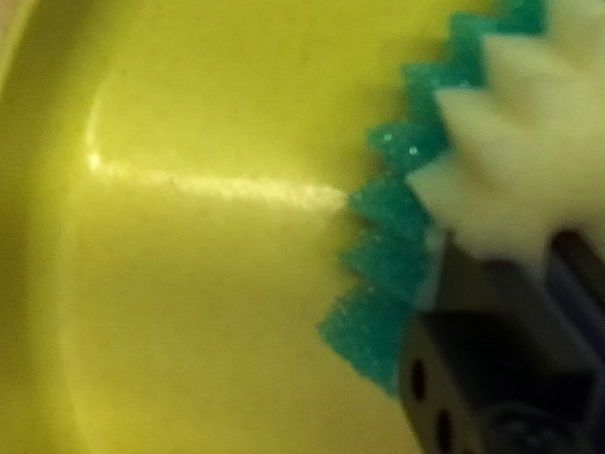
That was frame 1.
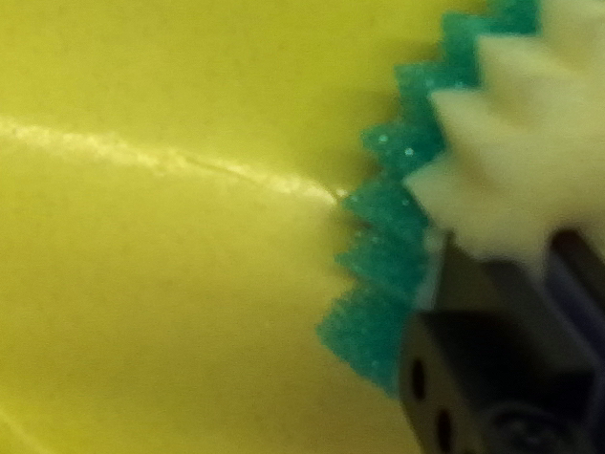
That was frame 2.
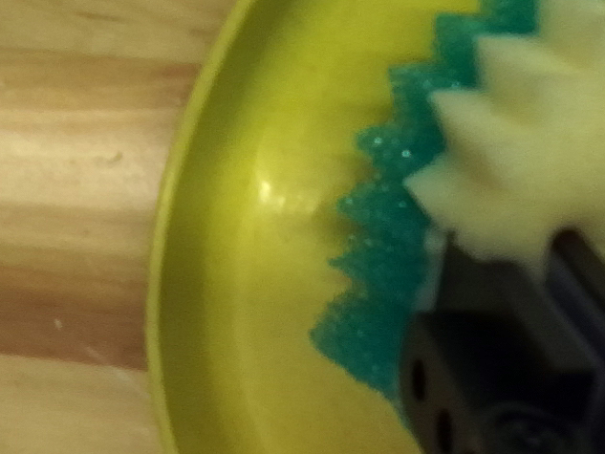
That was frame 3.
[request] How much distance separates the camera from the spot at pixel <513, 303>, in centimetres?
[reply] 13.6
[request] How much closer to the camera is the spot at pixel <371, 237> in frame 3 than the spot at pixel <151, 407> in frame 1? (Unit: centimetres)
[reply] 4.1
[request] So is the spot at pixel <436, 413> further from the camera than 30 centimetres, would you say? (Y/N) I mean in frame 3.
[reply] N
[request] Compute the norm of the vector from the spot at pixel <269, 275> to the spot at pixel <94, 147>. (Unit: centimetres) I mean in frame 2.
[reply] 4.3
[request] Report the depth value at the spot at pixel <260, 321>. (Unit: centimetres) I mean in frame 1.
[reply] 20.7
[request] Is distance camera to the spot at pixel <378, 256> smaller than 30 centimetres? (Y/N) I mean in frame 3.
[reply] Y
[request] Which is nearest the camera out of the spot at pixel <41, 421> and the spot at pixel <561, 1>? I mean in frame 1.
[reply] spot at pixel <561, 1>
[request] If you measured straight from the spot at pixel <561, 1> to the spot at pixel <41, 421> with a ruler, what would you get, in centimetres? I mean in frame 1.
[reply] 12.3
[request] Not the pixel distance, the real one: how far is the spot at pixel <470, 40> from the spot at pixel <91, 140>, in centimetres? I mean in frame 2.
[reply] 7.2
